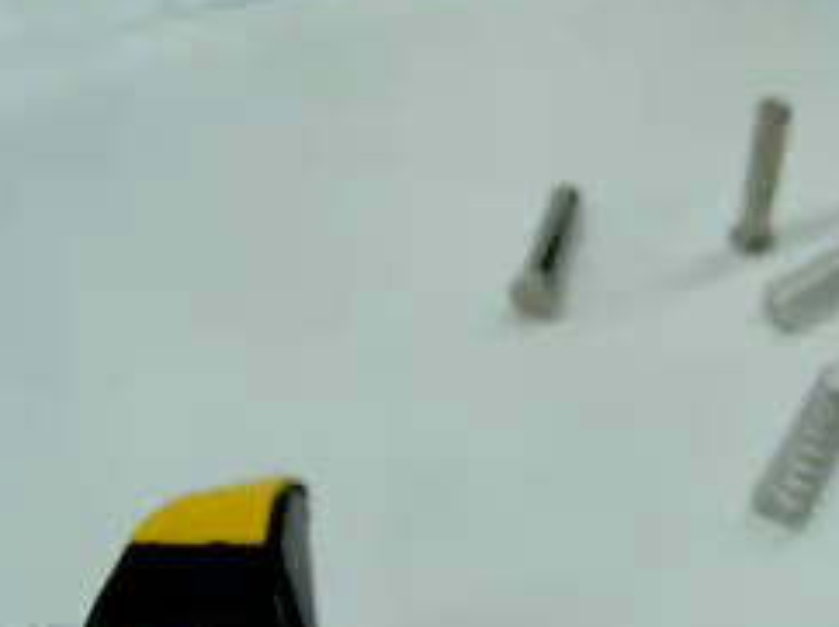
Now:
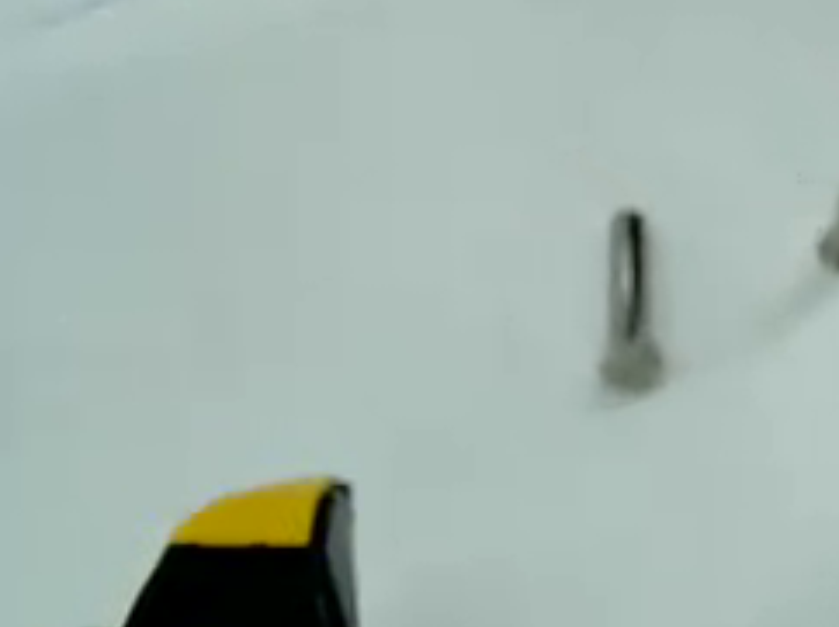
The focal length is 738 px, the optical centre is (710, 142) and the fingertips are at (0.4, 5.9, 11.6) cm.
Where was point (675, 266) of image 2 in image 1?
[599, 238]
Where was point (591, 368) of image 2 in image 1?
[506, 306]
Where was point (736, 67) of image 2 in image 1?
[705, 98]
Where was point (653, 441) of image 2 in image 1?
[541, 372]
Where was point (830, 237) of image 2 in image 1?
[738, 223]
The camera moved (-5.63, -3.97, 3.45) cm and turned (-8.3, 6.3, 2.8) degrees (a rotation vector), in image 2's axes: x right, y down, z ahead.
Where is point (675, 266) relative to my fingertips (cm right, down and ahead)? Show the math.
Same point in image 1: (599, 238)
Lens distortion: small
Corrected for the turn = (599, 238) rotated by (8.3, -6.3, -2.8) degrees = (518, 139)
Disparity in x = 518 - 675 = -157 px
Pixels from centre = 518 - 710 = -192 px
Depth = (focal length * move right - pixels from centre * move ahead) / disparity = (738 * (-5.63) - (-192) * 3.45) / (-157) = (-4154.94 - (-662.4)) / (-157) = -3492.54 / (-157) = 22.2 cm
Right of the camera = (x - centre x) * depth / focal length = (675 - 710) * 22.2 / 738 = -1.1 cm
Down from the camera = (y - centre y) * depth / focal length = (266 - 142) * 22.2 / 738 = 3.7 cm
Offset = (right, down, depth) - fingertips = (-1.1, 3.7, 22.2) - (0.4, 5.9, 11.6) = (-1.5, -2.2, 10.6) cm
Between the fingers? no
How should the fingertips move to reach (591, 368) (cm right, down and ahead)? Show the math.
Same point in image 1: (506, 306)
Lens distortion: small
Corrected for the turn = (506, 306) rotated by (8.3, -6.3, -2.8) degrees = (427, 212)
Disparity in x = 427 - 591 = -164 px
Pixels from centre = 427 - 710 = -283 px
Depth = (focal length * move right - pixels from centre * move ahead) / disparity = (738 * (-5.63) - (-283) * 3.45) / (-164) = (-4154.94 - (-976.35)) / (-164) = -3178.59 / (-164) = 19.4 cm
Right of the camera ≈ -3.3 cm
Down from the camera ≈ 6.2 cm
Offset = (right, down, depth) - fingertips = (-3.3, 6.2, 19.4) - (0.4, 5.9, 11.6) = (-3.7, 0.3, 7.8) cm
Between the fingers? no
